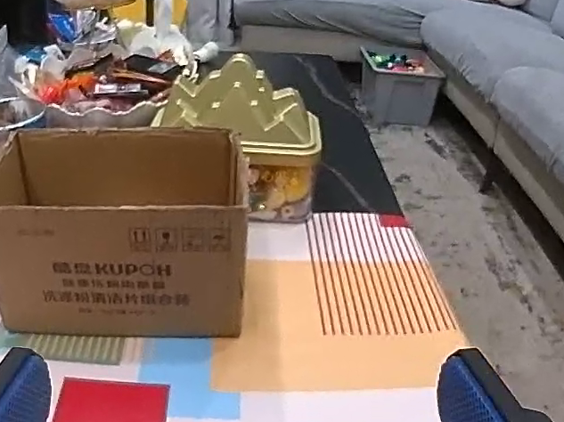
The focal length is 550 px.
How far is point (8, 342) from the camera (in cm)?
48.2
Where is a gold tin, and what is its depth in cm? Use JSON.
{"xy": [246, 110], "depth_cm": 62.4}
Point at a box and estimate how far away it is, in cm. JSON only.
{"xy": [117, 244], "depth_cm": 43.9}
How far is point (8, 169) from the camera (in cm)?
51.0
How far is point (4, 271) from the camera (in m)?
0.450
